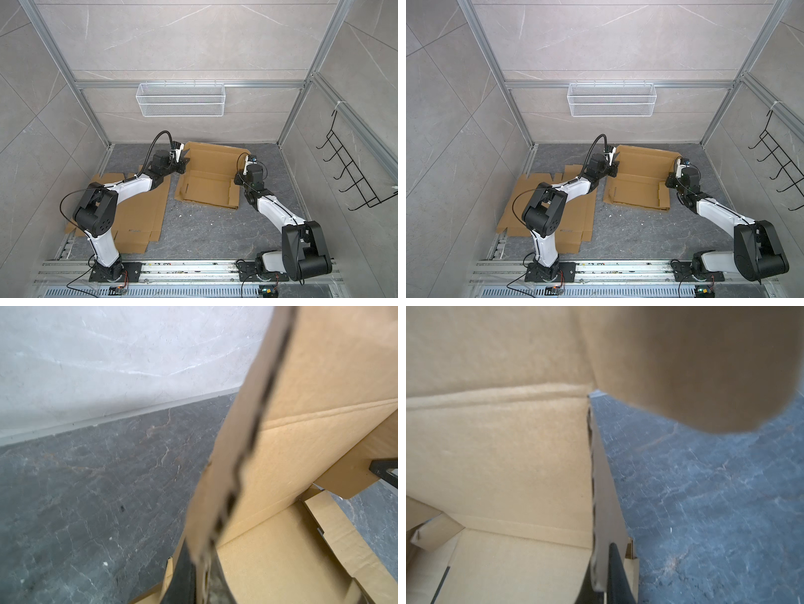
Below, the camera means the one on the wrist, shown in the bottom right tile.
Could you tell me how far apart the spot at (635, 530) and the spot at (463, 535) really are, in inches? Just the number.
10.5
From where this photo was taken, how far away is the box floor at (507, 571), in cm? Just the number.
23.0
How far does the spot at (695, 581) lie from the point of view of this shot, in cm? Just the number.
19.1
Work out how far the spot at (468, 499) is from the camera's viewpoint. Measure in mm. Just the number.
166
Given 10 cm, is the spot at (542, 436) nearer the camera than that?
Yes.
